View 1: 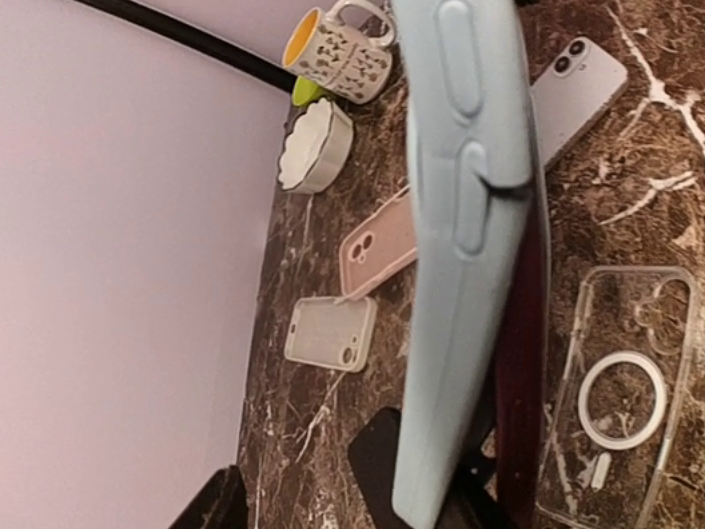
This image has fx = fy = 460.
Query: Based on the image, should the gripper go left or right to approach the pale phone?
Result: right
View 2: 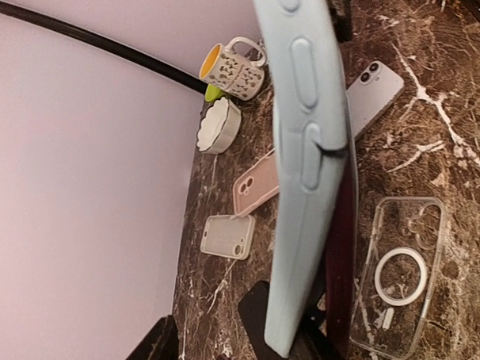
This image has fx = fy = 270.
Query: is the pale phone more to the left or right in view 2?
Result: right
